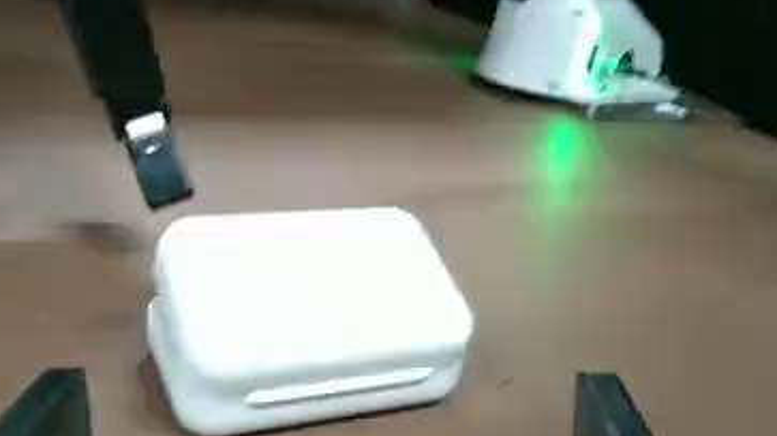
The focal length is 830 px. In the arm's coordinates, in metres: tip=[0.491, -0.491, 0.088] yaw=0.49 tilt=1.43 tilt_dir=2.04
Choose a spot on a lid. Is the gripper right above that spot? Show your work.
Lid: at (275, 296)
Going straight down, the gripper lands: below the image
Gap right in the image ~ -0.025 m
Gap up in the image ~ 0.123 m
Image right, in the arm's axes = (cos(yaw), sin(yaw)) = (cos(0.49), sin(0.49)) = (0.882, 0.471)
Image up, in the arm's axes = (-sin(yaw), cos(yaw)) = (-0.471, 0.882)
Move = gap right * image right + gap up * image up = -0.025 * (0.882, 0.471) + 0.123 * (-0.471, 0.882) = (-0.080, 0.097) m
New position = tip + move = (0.491, -0.491) + (-0.080, 0.097) = (0.411, -0.394) m
Distance to move = sqrt((-0.080)**2 + 0.097**2) = 0.126 m
Lined up (within 0.02 m)? 0.126 >= 0.02, so no
